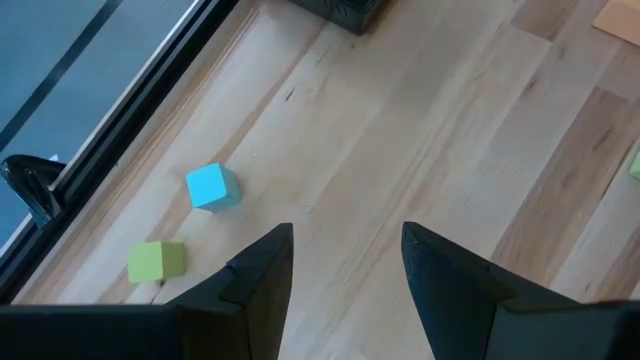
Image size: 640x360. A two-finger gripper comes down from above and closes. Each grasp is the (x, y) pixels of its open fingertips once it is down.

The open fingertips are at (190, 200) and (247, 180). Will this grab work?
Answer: Yes

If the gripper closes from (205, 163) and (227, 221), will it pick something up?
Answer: Yes

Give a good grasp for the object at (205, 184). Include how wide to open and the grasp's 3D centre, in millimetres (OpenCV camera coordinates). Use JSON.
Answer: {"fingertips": [[177, 172], [262, 211]], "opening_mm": 88, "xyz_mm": [-89, 7, 278]}

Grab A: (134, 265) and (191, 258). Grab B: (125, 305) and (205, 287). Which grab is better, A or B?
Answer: A

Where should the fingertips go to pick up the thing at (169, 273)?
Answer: [[159, 226], [162, 300]]

